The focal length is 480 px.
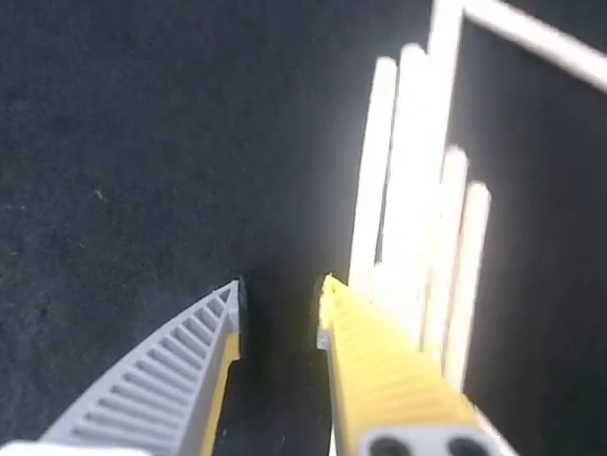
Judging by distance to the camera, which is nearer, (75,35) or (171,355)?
(171,355)

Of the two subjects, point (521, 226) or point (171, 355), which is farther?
point (521, 226)

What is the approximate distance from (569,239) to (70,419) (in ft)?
0.40

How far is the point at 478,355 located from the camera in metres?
0.13

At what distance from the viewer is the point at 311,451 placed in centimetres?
12.7

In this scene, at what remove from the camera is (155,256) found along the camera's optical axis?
0.12 m

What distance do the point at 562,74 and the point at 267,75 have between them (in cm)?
7.6

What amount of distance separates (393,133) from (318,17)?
3.5 cm

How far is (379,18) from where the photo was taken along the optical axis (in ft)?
0.40

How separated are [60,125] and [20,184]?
1.7 cm

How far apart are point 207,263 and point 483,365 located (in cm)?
7.8

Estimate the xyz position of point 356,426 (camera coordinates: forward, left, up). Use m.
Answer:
(0.080, -0.009, -0.033)

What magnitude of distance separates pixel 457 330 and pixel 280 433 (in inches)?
2.11

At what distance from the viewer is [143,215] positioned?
0.391 feet

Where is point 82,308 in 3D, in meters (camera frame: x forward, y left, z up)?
(0.119, 0.055, -0.020)

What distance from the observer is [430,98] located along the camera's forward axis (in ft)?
0.40

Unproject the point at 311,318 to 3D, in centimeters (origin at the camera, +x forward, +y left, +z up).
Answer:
(12.4, -0.2, -2.4)

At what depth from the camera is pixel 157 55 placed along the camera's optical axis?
4.63 inches

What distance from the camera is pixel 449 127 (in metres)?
0.12

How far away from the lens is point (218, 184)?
12.0cm
